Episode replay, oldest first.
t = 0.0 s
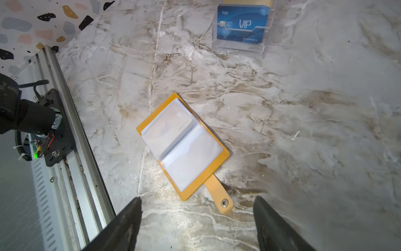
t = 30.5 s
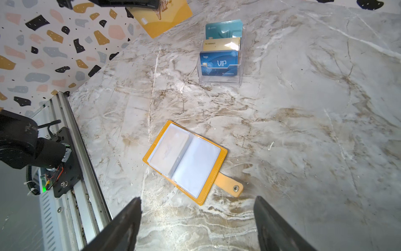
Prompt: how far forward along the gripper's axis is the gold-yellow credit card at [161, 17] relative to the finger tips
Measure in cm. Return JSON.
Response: {"result_cm": 18.5}

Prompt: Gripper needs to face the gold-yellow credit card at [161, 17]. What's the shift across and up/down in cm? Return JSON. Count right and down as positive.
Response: {"right_cm": -4.9, "down_cm": -12.5}

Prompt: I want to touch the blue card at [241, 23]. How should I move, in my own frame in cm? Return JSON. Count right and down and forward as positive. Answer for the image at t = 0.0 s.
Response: {"right_cm": 8.3, "down_cm": -12.5, "forward_cm": 24.5}

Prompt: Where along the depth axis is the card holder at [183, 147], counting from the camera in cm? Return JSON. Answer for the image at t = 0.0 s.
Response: {"result_cm": 24.1}

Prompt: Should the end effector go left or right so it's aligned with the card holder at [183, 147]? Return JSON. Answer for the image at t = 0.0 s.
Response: {"result": "left"}

